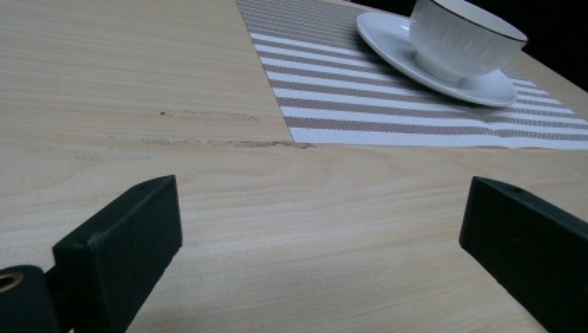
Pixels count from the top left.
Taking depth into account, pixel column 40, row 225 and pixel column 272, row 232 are 8.9 centimetres apart.
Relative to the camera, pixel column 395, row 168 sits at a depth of 20.0 centimetres.
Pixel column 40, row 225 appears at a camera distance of 11.1 centimetres.
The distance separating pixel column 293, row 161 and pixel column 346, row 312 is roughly 8.6 centimetres.
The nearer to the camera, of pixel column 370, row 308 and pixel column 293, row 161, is pixel column 370, row 308.
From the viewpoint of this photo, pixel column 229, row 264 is 12.1 centimetres away.
